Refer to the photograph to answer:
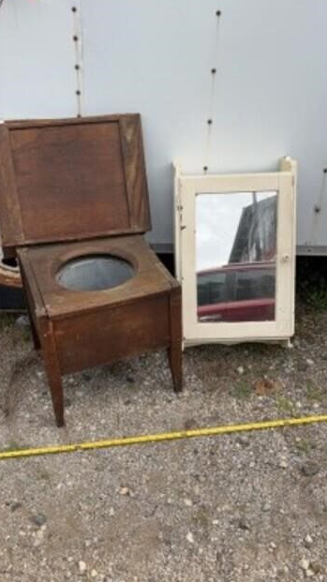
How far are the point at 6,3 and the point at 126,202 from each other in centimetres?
92

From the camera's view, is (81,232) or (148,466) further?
(81,232)

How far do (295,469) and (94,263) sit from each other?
1.12 meters

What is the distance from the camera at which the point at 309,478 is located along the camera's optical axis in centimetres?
203

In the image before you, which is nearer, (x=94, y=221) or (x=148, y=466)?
(x=148, y=466)

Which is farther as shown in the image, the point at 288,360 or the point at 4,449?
the point at 288,360

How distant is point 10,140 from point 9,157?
75 mm

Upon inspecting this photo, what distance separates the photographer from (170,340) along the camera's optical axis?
223 centimetres

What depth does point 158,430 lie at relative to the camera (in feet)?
7.27

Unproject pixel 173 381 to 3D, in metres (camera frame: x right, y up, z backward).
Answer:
(0.04, -0.38, -2.37)

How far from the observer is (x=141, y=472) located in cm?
204

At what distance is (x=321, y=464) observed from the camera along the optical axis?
208 cm

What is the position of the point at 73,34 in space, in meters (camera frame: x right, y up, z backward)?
(-0.36, 1.03, -2.30)

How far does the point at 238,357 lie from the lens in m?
2.59

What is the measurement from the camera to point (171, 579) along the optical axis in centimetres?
171

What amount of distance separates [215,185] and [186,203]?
5.6 inches

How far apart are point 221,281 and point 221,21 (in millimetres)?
1049

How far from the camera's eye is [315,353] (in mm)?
2624

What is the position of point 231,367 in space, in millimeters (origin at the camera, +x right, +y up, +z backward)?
(302, -339, -2536)

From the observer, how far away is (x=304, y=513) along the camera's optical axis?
1.90 metres

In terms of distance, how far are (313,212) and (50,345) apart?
136 cm
